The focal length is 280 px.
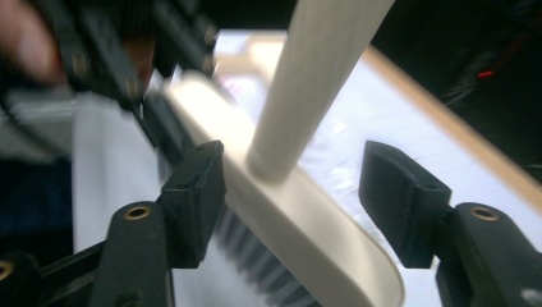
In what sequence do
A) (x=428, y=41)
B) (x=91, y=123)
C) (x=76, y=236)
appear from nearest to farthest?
(x=76, y=236) < (x=91, y=123) < (x=428, y=41)

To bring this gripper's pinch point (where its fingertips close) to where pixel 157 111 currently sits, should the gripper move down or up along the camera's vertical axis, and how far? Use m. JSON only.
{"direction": "up", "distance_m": 0.026}

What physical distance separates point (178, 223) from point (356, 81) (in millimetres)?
480

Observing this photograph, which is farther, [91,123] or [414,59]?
[414,59]

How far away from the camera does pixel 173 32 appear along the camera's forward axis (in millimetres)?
157

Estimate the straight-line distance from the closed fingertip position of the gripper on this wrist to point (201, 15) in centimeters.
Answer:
11.7

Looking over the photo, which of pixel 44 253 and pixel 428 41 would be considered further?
pixel 428 41

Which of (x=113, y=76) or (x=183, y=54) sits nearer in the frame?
(x=113, y=76)

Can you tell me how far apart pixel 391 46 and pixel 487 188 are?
132.6 cm

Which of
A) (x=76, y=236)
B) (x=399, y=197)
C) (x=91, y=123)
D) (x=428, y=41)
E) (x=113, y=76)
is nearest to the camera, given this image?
(x=399, y=197)

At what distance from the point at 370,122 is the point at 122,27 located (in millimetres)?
346

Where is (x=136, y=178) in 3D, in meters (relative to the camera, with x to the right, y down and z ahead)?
(-0.128, 0.024, 0.265)

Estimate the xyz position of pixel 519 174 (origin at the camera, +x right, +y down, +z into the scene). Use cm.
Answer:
(39.0, 3.3, 43.1)

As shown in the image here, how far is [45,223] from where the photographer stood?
244 mm

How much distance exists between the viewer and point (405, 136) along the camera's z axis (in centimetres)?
40.6

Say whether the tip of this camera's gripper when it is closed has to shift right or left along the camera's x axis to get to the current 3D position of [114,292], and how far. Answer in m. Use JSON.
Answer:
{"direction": "left", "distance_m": 0.035}

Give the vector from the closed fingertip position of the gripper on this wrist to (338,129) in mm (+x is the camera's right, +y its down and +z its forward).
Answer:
(84, -39, 271)

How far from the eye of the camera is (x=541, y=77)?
4.449ft

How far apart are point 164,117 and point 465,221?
12.0 cm

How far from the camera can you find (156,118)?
0.131 metres

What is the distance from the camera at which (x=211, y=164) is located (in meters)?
0.081

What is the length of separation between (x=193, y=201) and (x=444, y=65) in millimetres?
1862

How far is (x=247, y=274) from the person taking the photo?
22.4 centimetres

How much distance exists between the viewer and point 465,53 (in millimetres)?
1514

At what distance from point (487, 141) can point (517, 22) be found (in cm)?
62.1

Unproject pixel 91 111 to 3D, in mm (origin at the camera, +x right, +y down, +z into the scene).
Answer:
(-201, -47, 310)

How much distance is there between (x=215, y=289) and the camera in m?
0.212
